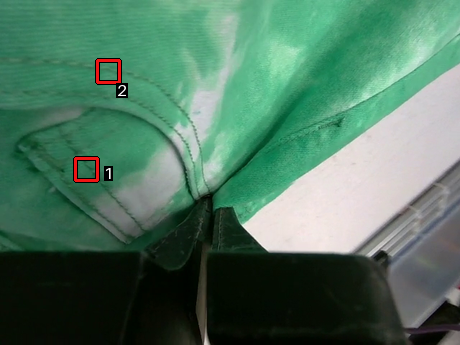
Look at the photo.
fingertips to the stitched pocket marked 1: 6.5 centimetres.
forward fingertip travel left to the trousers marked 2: 1.0 centimetres.
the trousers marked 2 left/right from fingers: Left: 3.6 centimetres.
